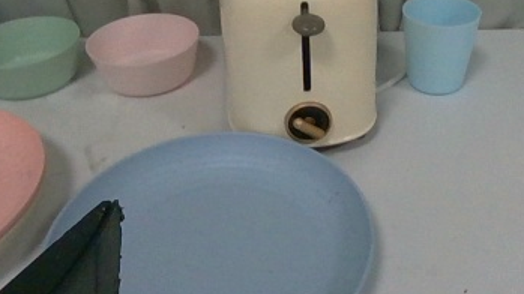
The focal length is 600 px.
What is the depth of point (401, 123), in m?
0.568
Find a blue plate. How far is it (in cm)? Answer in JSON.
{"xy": [248, 231], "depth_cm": 44.4}
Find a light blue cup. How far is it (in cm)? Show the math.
Position in the image: (440, 74)
Opposite edges: (406, 44), (473, 44)
Apparent span = 473 − 406 = 67 px
Actual span ≈ 6.5 cm
Depth = focal length × actual span / apparent span = 600 × 6.5 / 67 = 58.2 cm
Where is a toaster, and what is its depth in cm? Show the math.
Position in the image: (298, 18)
Opposite edges: (222, 32), (376, 24)
Apparent span = √((376 − 222)² + (32 − 24)²) = 154 px
Actual span ≈ 12.6 cm
Depth = focal length × actual span / apparent span = 600 × 12.6 / 154 = 49.1 cm
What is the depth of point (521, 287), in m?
0.401
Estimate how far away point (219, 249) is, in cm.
43.0
